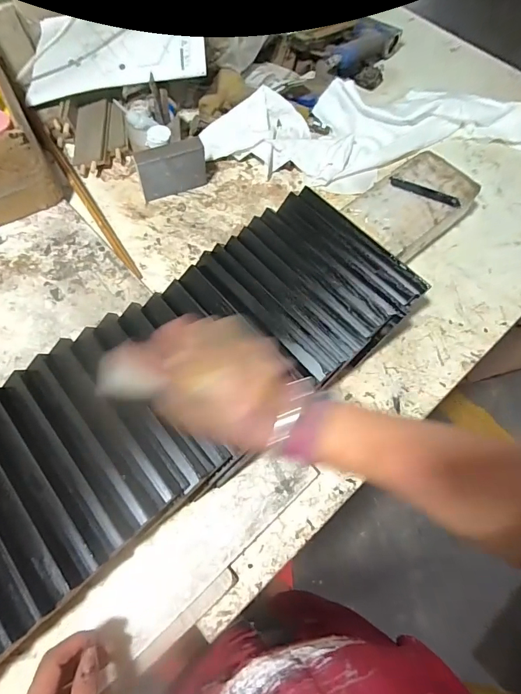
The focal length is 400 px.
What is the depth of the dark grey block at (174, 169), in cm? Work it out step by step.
Edges: (139, 178), (205, 160)
Physical size ~ 10.1 cm
Size in pixels = sqrt((205 - 139)**2 + (178 - 160)**2) = 68 px
Distance from the camera = focal length * physical size / size in pixels = 400 * 10.1 / 68 = 59.4 cm
